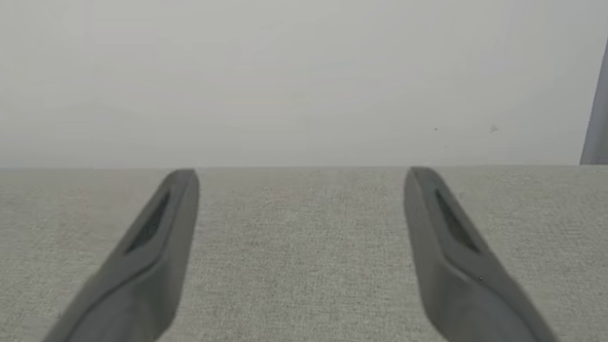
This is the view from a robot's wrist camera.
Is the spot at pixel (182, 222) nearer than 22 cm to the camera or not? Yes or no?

Yes

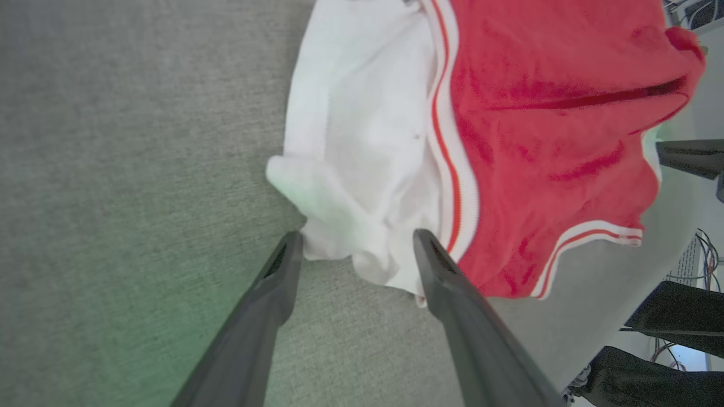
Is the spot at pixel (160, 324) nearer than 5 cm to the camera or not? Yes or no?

No

